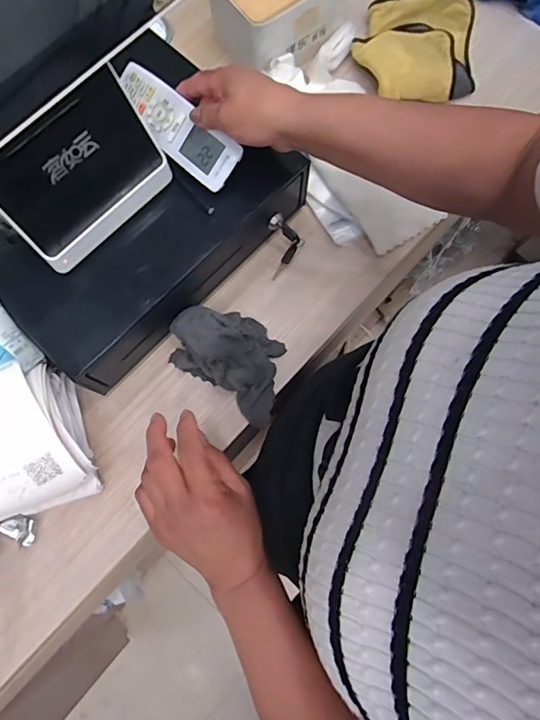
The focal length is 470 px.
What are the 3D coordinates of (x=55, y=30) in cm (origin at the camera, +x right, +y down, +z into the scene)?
(-29.7, -45.6, 64.4)

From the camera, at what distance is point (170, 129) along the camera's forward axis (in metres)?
0.47

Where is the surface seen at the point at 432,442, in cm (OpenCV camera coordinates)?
(8.8, 4.4, 25.2)

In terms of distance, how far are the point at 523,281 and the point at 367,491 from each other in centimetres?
15.1

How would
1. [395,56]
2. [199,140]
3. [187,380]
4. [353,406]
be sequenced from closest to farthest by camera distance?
[353,406] → [199,140] → [187,380] → [395,56]

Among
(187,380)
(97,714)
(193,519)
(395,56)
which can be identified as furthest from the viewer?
(97,714)

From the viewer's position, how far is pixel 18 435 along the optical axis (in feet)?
1.38

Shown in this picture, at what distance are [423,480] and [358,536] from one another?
0.05m

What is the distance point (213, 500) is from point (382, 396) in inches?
6.07

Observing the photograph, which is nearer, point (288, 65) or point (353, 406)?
point (353, 406)

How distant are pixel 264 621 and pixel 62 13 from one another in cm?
77.9

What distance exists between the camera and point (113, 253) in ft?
1.56

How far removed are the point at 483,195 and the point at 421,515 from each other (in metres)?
0.30

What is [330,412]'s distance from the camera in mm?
375

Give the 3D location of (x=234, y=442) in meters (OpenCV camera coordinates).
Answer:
(-0.040, 0.093, 0.528)

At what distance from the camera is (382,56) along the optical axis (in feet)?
1.95

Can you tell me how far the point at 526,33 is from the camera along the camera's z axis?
2.119 feet

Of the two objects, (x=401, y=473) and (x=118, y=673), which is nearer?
(x=401, y=473)

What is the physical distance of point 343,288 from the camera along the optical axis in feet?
1.85

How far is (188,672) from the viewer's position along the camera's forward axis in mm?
1271

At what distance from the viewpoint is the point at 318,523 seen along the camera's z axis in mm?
290

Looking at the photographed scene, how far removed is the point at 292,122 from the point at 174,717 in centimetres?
147.6

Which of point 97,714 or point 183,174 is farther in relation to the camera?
point 97,714
